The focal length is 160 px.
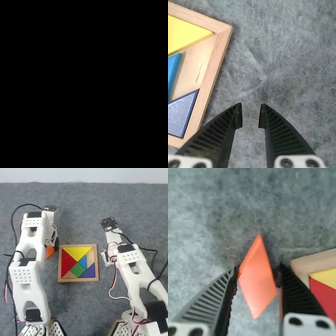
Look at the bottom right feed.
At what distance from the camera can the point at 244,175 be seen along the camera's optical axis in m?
0.084

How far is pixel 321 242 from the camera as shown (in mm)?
106

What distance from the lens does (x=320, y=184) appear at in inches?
3.41

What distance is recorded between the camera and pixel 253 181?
8.5 centimetres

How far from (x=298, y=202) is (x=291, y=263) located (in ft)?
0.132

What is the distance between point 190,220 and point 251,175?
43mm

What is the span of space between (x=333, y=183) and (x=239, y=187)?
0.165 ft

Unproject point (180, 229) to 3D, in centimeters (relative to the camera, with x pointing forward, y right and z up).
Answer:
(9.7, -4.4, 1.4)

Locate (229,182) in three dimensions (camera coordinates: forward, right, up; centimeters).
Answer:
(8.5, -1.2, 3.7)

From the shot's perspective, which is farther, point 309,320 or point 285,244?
point 285,244

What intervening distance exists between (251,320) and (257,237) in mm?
86

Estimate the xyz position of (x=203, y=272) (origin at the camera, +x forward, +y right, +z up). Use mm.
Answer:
(115, -35, -15)

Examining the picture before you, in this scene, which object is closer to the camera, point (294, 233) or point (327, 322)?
point (327, 322)

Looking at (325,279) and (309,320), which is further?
(325,279)

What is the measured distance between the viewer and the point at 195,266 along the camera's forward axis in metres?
0.112

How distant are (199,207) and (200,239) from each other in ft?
0.069

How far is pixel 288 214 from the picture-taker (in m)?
0.095

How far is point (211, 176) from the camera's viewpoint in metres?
0.083

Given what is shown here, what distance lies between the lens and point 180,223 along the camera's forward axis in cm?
9.5

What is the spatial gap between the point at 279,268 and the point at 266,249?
18 millimetres

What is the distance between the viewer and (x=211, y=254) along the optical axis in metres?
0.107
